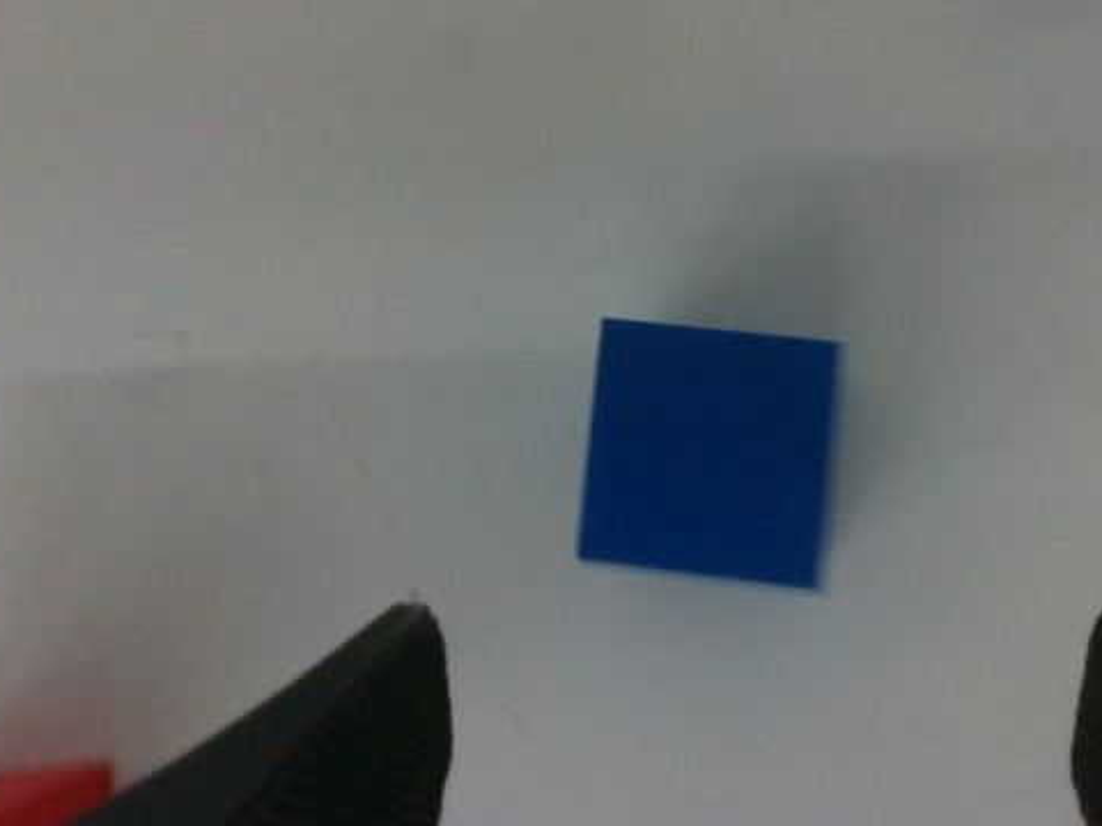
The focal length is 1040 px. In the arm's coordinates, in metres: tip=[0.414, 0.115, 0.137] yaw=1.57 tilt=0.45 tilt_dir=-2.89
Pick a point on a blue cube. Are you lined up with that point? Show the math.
Blue cube: pixel (715, 398)
Where the gripper would land: (790, 603)
Offset right in the image: about -0.016 m
Offset up in the image: about 0.041 m
Image right, in the arm's axes = (cos(yaw), sin(yaw)) = (cos(1.57), sin(1.57)) = (0.001, 1.000)
Image up, in the arm's axes = (-sin(yaw), cos(yaw)) = (-1.000, 0.001)
Move = offset right * image right + offset up * image up = -0.016 * (0.001, 1.000) + 0.041 * (-1.000, 0.001) = (-0.041, -0.016) m
Target = tip + move = (0.414, 0.115) + (-0.041, -0.016) = (0.373, 0.099) m
Length of the move = sqrt((-0.041)^2 + (-0.016)^2) = 0.044 m
Lined up (within 0.02 m)? 0.044 >= 0.02, so no
